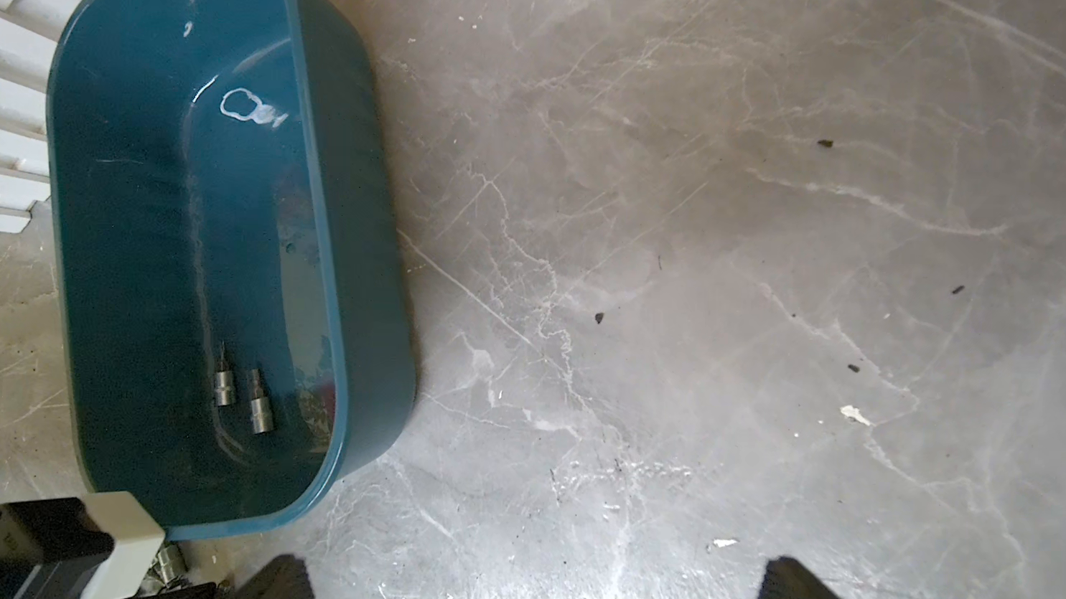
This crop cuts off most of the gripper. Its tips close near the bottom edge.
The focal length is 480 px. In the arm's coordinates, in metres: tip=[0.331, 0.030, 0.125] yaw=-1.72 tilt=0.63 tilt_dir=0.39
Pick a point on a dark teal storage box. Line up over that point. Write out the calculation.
Dark teal storage box: at (221, 198)
Spot straight below the gripper: (624, 449)
Gap right in the image ≈ -0.239 m
Gap up in the image ≈ 0.121 m
Image right, in the arm's axes = (cos(yaw), sin(yaw)) = (cos(-1.72), sin(-1.72)) = (-0.149, -0.989)
Image up, in the arm's axes = (-sin(yaw), cos(yaw)) = (0.989, -0.149)
Move = gap right × image right + gap up × image up = -0.239 × (-0.149, -0.989) + 0.121 × (0.989, -0.149) = (0.155, 0.218) m
New position = tip + move = (0.331, 0.030) + (0.155, 0.218) = (0.486, 0.248) m
Distance to move = √(0.155² + 0.218²) = 0.267 m
Already lined up (within 0.02 m)? 0.267 ≥ 0.02, so no
